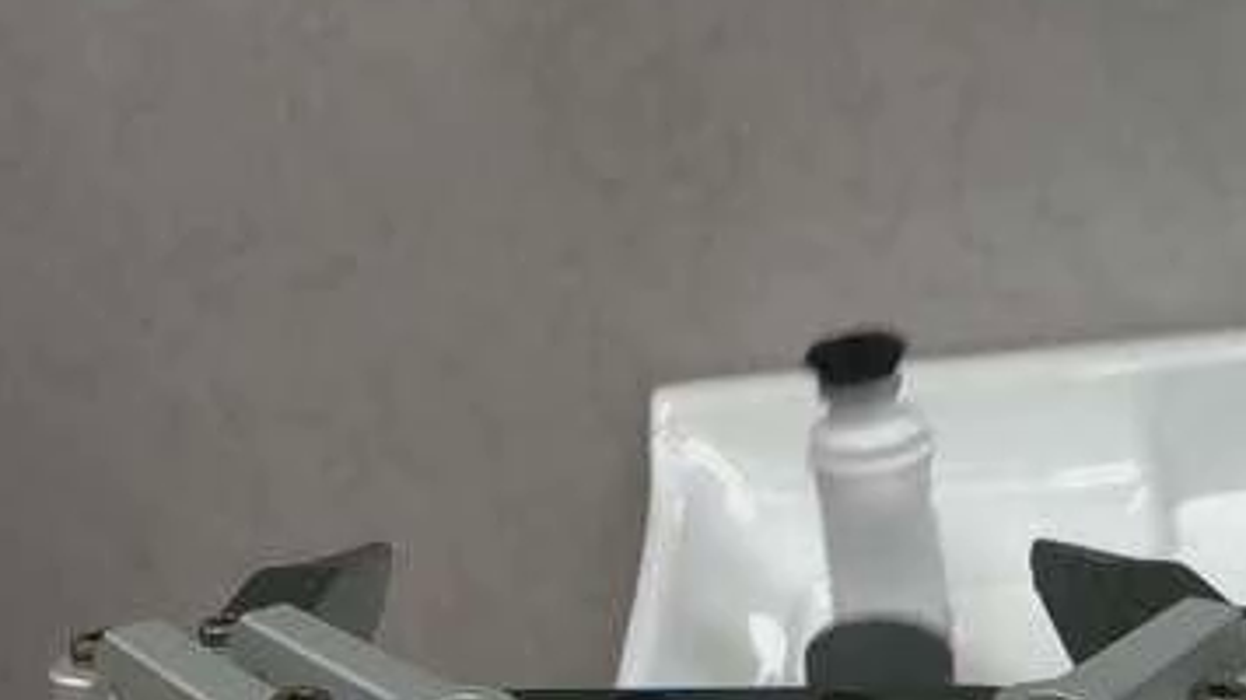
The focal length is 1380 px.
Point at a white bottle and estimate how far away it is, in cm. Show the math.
Pixel: (866, 442)
Endpoints: (816, 491), (928, 480)
Span in the image = sqrt((928 - 816)^2 + (491 - 480)^2) = 113 px
Physical span ≈ 3.5 cm
Depth = focal length * physical span / span in the image = 1380 * 3.5 / 113 = 42.7 cm
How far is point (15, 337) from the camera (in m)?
0.66
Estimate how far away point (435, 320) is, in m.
0.64
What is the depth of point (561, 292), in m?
0.63
